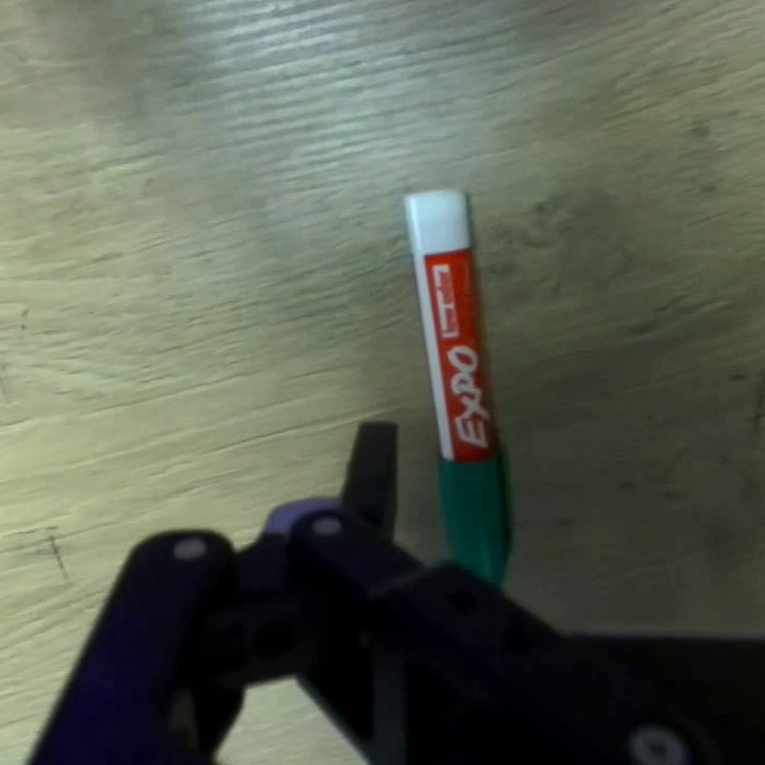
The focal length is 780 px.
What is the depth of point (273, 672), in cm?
11.6
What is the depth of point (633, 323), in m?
0.246
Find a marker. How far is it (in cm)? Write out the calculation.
Pixel: (473, 487)
Endpoints: (432, 391), (487, 384)
Span in pixels = sqrt((487 - 432)**2 + (391 - 384)**2) = 55 px
Physical span ~ 1.7 cm
Depth = focal length * physical span / span in pixels = 780 * 1.7 / 55 = 24.1 cm
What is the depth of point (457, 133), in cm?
23.0
